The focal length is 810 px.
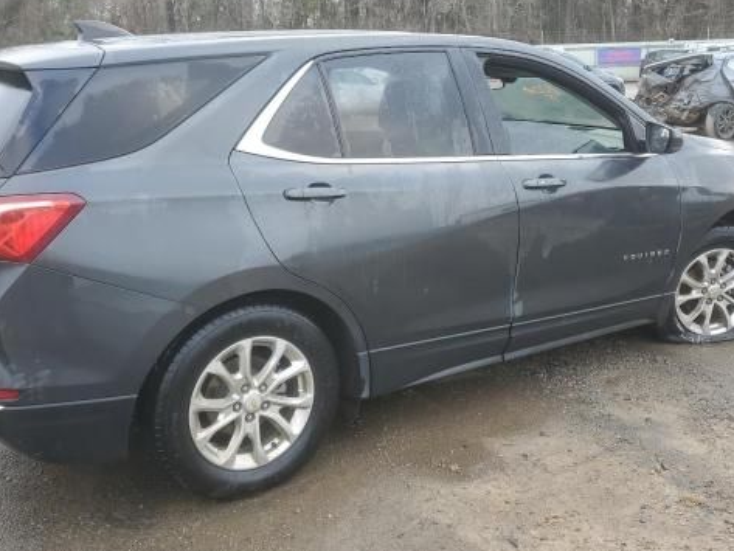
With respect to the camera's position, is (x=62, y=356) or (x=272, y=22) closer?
(x=62, y=356)

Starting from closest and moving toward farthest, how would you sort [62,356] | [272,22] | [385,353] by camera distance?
[62,356] → [385,353] → [272,22]

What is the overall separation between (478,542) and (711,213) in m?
2.37

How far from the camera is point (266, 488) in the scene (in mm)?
3126

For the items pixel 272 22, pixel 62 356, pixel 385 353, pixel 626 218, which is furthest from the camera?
pixel 272 22

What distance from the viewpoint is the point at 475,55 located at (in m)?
3.60

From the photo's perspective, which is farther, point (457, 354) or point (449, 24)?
point (449, 24)

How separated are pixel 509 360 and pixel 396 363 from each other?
2.87ft

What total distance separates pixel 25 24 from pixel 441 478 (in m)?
41.0

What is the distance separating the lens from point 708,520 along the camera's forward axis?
296 centimetres

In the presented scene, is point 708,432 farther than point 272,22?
No

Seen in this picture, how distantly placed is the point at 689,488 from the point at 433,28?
45.6 metres

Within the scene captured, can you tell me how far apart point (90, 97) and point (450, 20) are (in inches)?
1753

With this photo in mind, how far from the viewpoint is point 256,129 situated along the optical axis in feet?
9.71

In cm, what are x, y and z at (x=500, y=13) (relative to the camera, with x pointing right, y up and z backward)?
(726, 1429, -4416)

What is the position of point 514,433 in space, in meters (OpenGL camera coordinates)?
(0.65, -0.69, -3.62)

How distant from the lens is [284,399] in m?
3.09

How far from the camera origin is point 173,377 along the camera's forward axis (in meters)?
2.78

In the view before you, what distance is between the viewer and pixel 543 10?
4573 cm

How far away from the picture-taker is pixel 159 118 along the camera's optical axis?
281cm

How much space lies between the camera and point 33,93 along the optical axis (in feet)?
8.77

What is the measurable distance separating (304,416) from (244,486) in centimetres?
34

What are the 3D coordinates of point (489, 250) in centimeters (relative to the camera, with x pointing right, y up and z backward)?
(52, 11, -348)
